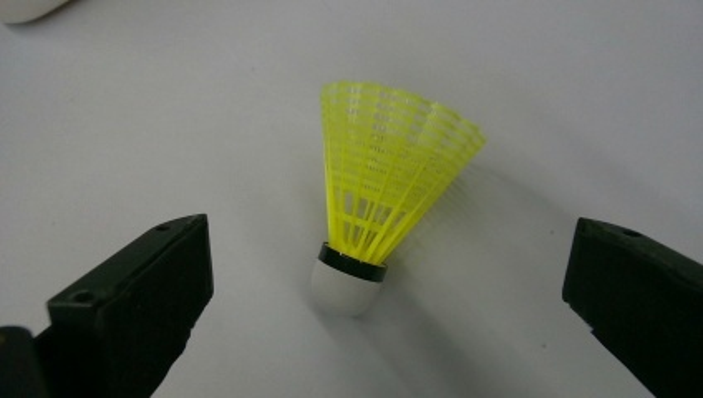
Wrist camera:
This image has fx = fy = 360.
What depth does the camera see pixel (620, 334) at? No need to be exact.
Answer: Approximately 7 centimetres
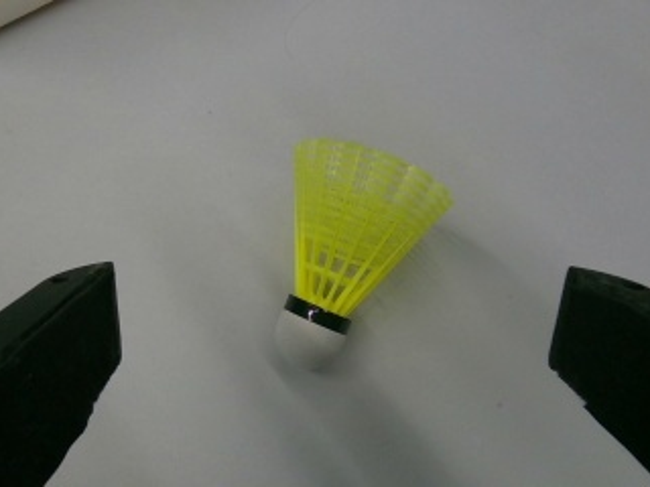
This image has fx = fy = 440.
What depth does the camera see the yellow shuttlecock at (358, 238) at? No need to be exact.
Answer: Approximately 16 centimetres
